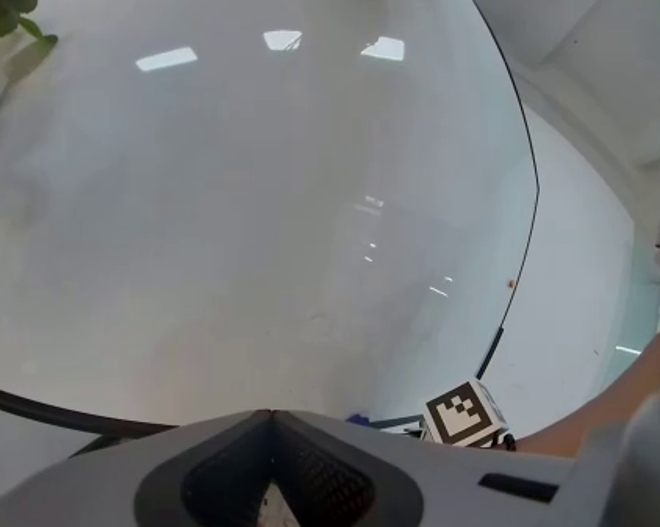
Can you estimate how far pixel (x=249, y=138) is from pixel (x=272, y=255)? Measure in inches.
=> Measured point to point, pixel (x=272, y=255) and pixel (x=249, y=138) are 3.4 inches apart.
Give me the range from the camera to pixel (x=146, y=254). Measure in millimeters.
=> In this image, the depth of pixel (x=146, y=254) is roughly 119 millimeters.
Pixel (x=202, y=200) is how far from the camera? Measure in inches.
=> Seen from the camera, pixel (x=202, y=200) lies at a depth of 5.4 inches.
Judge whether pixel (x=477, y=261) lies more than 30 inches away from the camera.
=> No.
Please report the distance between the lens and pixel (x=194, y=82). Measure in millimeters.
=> From the lens, pixel (x=194, y=82) is about 117 millimeters away.
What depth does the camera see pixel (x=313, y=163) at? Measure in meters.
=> Seen from the camera, pixel (x=313, y=163) lies at a depth of 0.182 meters.
